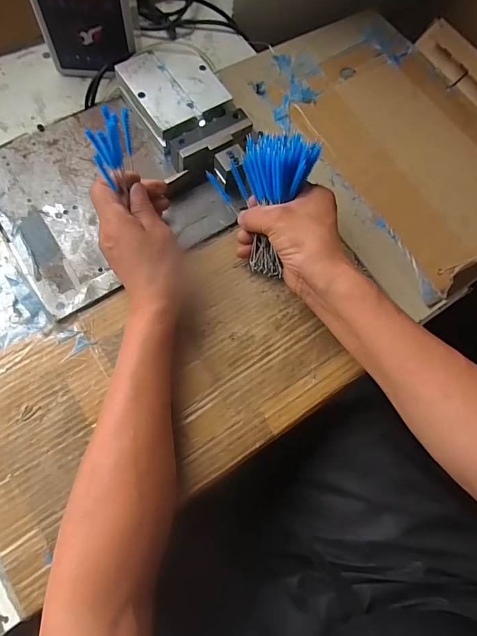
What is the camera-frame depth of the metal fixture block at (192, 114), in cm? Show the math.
Opposite edges: (130, 57), (212, 169)
Real size across the view ≈ 16.5 cm
Apparent size = √((212 − 130)² + (169 − 57)²) = 139 px
Focal length ≈ 380 px
Distance = focal length × real size ÷ apparent size = 380 × 16.5 ÷ 139 = 45.1 cm
